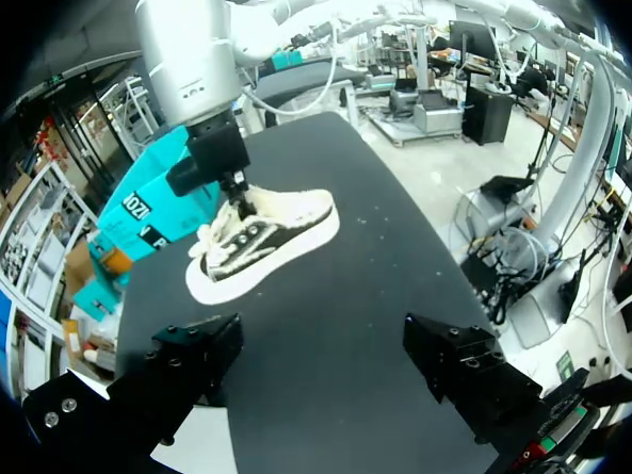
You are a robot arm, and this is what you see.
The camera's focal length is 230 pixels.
distance camera the point at (347, 306)
(a) 46.4 centimetres
(b) 17.4 centimetres
(c) 28.4 centimetres
c
Along the viewing direction, how far away is the point at (393, 118)?
(a) 194.6 centimetres
(b) 98.4 centimetres
(c) 49.7 centimetres
a
How far into the scene is the point at (335, 196), counting from the camera?
(a) 59.2 centimetres
(b) 41.9 centimetres
b
Tell me the distance from the camera to the point at (162, 339).
(a) 19.7 centimetres
(b) 6.5 centimetres
(c) 13.6 centimetres
(d) 9.4 centimetres
b
How far does the point at (407, 68) sit from the point at (347, 306)?
(a) 160.1 centimetres
(b) 315.7 centimetres
b
Quick one: depth of the point at (407, 68)?
(a) 214.4 centimetres
(b) 690.5 centimetres
(c) 384.7 centimetres
a
